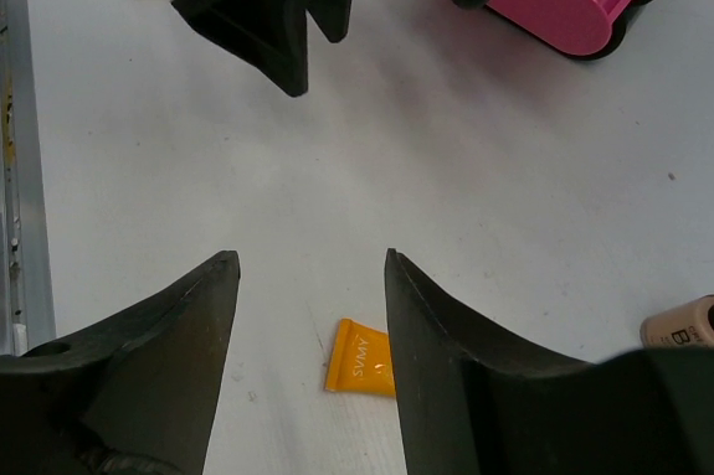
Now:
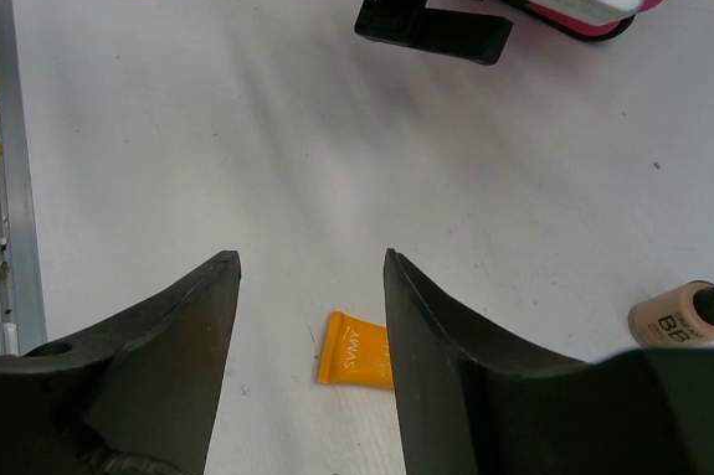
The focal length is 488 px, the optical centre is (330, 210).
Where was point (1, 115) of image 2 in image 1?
[15, 117]
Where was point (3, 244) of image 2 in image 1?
[14, 245]
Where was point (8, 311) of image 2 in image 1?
[18, 312]
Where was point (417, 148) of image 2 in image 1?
[429, 155]
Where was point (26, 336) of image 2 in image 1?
[35, 337]
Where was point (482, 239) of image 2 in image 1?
[492, 248]
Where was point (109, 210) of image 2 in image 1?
[120, 212]
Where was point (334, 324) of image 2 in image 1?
[343, 331]
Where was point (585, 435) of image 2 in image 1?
on the gripper
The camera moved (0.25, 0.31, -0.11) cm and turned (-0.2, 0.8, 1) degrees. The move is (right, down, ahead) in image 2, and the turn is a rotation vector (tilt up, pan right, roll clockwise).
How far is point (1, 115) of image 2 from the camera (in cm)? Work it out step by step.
Same point in image 1: (15, 117)
Lens distortion: small
Without the rotation = (15, 117) rotated by (0.2, -0.8, -1) degrees = (3, 120)
Shift in y = 120 - 115 = 5 px, too small to triangulate
Depth by eye ~ 36.9 cm
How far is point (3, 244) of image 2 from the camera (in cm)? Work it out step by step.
Same point in image 1: (14, 245)
Lens distortion: small
Without the rotation = (14, 245) rotated by (0.2, -0.8, -1) degrees = (5, 249)
Shift in y = 249 - 244 = 5 px, too small to triangulate
Depth by eye ~ 32.6 cm
